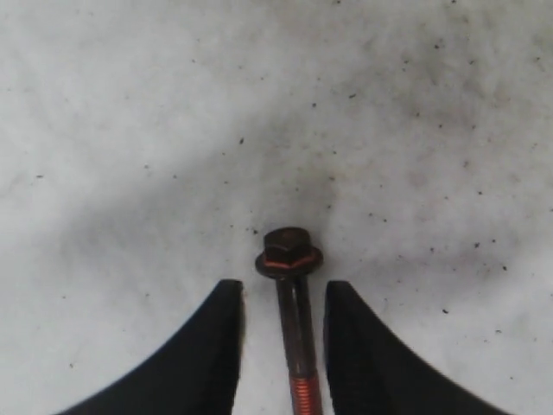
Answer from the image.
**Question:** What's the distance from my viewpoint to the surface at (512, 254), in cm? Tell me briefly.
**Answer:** About 14.2 centimetres.

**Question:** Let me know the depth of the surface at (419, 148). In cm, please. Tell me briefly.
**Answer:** Estimated at 13.2 centimetres.

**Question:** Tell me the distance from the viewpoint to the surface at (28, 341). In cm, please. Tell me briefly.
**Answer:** The depth is 13.5 centimetres.

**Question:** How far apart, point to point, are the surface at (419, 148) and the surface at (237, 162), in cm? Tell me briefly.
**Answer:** About 5.6 centimetres apart.

